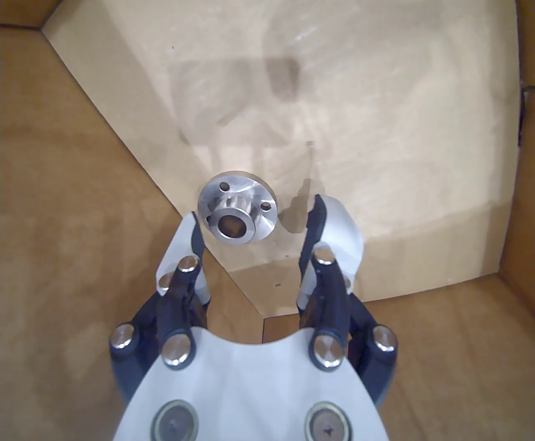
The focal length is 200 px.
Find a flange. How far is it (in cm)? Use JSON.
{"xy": [237, 212], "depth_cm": 12.0}
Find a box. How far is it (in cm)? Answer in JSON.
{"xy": [63, 200], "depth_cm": 8.7}
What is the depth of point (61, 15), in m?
0.09
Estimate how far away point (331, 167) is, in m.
0.12
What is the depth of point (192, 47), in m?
0.09
